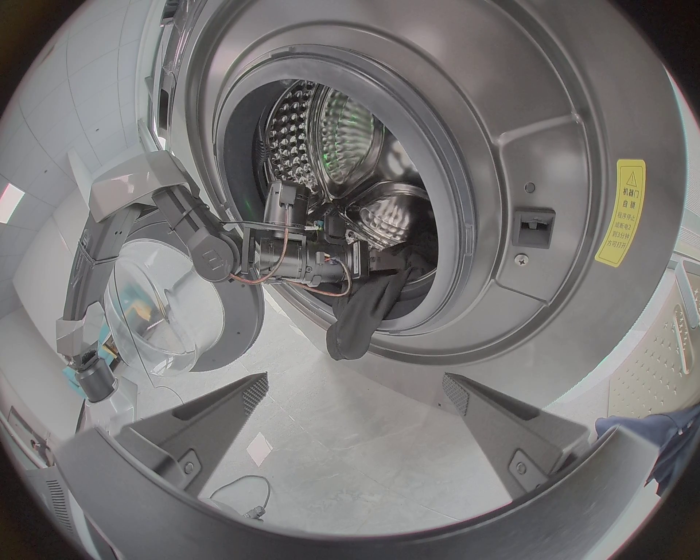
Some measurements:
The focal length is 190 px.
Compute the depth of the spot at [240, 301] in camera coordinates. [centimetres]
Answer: about 34.3 cm
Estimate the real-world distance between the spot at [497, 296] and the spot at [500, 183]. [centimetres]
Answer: about 7.9 cm
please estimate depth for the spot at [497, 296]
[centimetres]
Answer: about 11.4 cm
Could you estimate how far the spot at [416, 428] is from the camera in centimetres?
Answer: about 35.9 cm
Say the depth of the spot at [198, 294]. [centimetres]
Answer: about 30.3 cm
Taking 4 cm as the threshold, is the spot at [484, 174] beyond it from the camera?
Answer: yes
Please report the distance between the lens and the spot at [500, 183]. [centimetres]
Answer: about 7.2 cm
